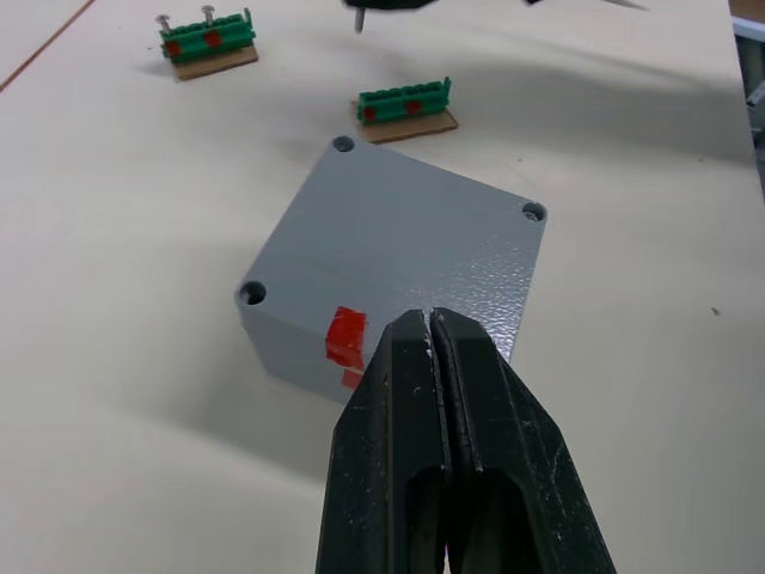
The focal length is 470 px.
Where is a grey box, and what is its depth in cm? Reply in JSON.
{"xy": [389, 258], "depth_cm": 13.6}
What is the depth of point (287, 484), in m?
0.159
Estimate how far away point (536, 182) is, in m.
0.243
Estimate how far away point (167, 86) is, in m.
0.254
